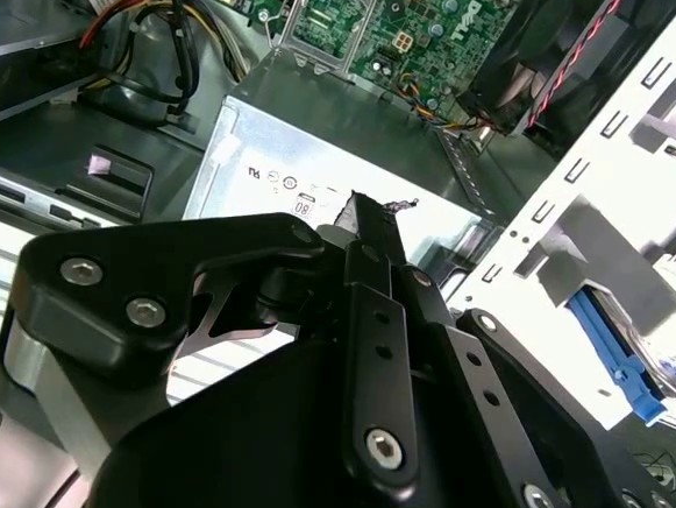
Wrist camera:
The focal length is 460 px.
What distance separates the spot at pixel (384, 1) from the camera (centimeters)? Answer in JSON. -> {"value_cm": 29}
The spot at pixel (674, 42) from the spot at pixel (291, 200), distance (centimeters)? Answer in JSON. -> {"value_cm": 16}
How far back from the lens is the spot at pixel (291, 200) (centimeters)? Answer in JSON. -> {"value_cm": 22}
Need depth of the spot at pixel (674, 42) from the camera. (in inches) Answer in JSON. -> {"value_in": 7}
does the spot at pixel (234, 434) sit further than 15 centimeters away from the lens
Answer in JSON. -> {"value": false}
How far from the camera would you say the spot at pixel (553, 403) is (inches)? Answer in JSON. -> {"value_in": 4}
